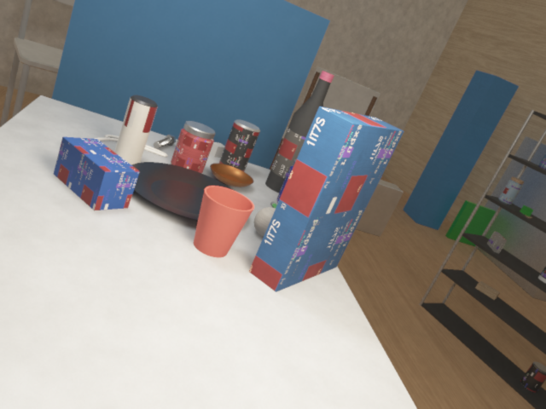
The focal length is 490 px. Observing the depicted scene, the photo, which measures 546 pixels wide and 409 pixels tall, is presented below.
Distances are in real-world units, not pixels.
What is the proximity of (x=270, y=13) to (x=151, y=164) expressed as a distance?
25.77 inches

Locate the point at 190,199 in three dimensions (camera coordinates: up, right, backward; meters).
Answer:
(0.009, -0.156, -0.922)

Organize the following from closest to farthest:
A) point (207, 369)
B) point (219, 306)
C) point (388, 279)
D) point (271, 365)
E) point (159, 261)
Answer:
1. point (207, 369)
2. point (271, 365)
3. point (219, 306)
4. point (159, 261)
5. point (388, 279)

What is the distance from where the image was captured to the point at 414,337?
213.9 centimetres

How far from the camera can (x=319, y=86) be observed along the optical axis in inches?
43.97

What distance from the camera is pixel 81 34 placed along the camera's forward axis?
4.320 ft

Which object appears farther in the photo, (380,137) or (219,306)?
(380,137)

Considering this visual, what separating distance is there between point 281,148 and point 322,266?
410mm

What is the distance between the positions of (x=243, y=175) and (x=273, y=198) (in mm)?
93

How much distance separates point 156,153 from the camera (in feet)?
3.58

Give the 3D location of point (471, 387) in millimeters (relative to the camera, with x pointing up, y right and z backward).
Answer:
(-732, 793, -1946)

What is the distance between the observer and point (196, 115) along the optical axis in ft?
4.79

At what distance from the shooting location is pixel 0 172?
744 mm

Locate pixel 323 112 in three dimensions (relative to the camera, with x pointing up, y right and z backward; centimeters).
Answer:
(12.7, 7.0, -66.8)

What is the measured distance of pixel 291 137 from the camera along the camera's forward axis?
1141 millimetres

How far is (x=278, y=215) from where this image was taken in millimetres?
722

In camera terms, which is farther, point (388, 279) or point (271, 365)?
point (388, 279)

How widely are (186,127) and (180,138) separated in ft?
0.09

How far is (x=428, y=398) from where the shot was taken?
1.76 metres

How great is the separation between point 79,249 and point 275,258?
0.901ft

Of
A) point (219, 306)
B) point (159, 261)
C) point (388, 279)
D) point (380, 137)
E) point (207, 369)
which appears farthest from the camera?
point (388, 279)

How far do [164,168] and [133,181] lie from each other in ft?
0.71
